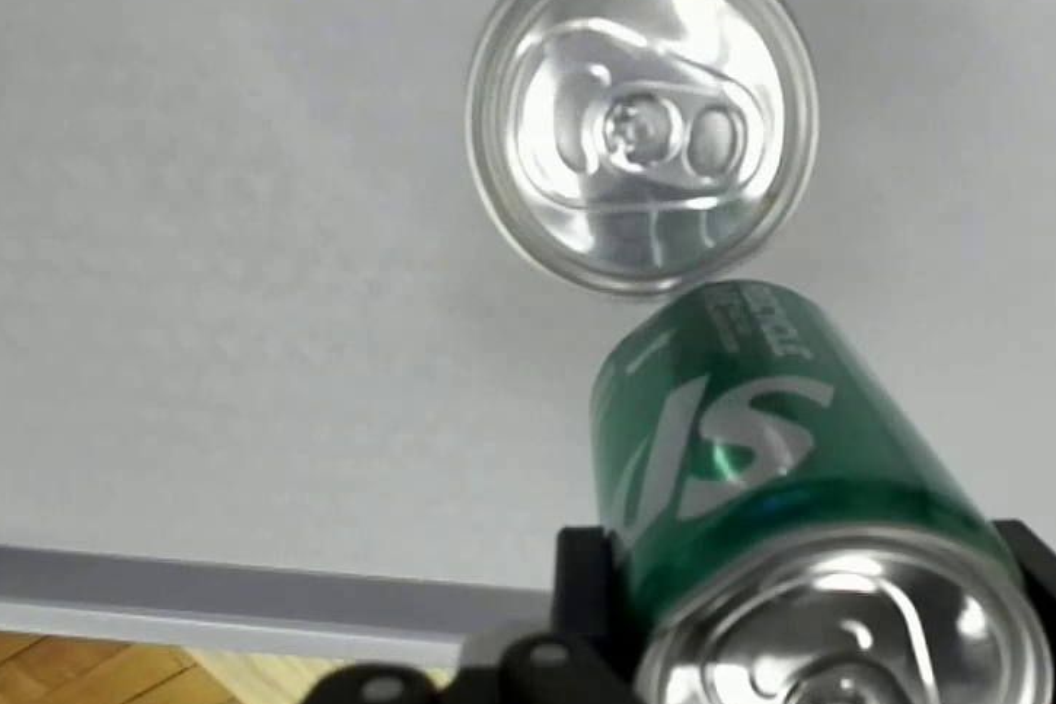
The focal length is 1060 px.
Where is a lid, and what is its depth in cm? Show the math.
Pixel: (851, 661)
Endpoints: (643, 661), (1051, 680)
Apparent size = √((1051 - 643)² + (680 - 661)²) = 408 px
True size ≈ 5.1 cm
Depth = focal length · true size / apparent size = 1060 · 5.1 / 408 = 13.2 cm
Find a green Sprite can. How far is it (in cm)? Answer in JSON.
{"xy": [830, 607], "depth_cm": 13.4}
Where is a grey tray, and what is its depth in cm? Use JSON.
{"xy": [163, 366], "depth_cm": 29.2}
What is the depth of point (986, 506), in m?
0.30
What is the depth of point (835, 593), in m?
0.13
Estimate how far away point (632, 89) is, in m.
0.16
